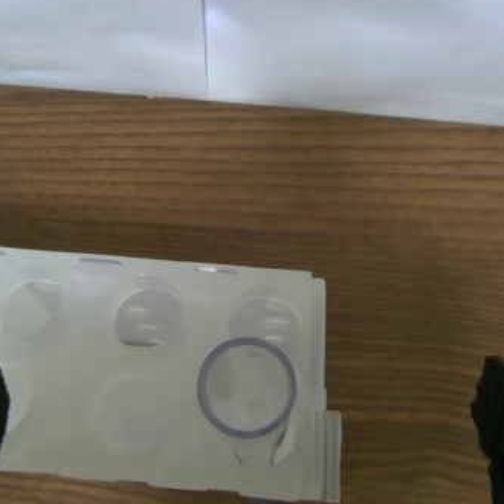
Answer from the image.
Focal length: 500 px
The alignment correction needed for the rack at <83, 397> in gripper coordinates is 0.04 meters to the left and 0.02 meters down.
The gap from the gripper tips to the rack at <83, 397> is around 0.05 meters.
